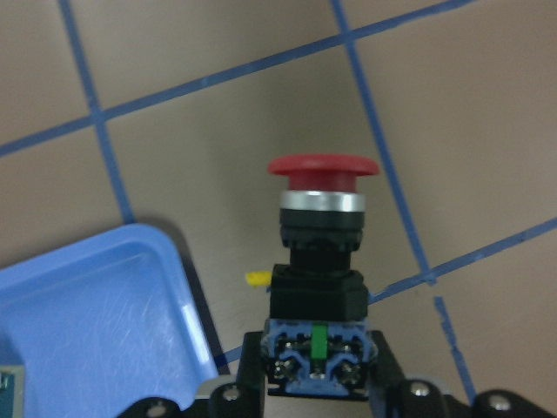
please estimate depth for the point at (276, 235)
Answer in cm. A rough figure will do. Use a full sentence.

The point at (276, 235) lies at roughly 37 centimetres from the camera.

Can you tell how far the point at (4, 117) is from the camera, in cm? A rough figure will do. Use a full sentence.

The range from the camera to the point at (4, 117) is 36 centimetres.

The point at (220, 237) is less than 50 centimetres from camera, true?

yes

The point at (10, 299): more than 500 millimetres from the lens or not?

no

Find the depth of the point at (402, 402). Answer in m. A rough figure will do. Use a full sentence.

Along the camera's viewing axis, the point at (402, 402) is 0.10 metres out.

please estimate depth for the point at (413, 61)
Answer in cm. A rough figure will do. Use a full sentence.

The camera is separated from the point at (413, 61) by 39 centimetres.

